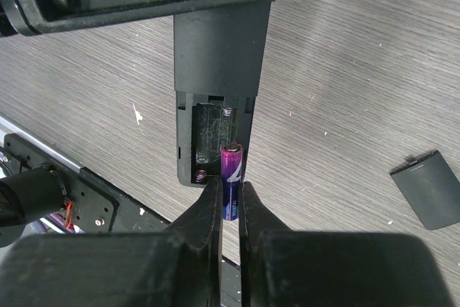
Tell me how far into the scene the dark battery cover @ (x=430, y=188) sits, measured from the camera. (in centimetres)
About 21.2 cm.
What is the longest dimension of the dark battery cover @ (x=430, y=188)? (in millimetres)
About 58 mm.
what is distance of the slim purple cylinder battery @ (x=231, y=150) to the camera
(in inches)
About 5.2 in.
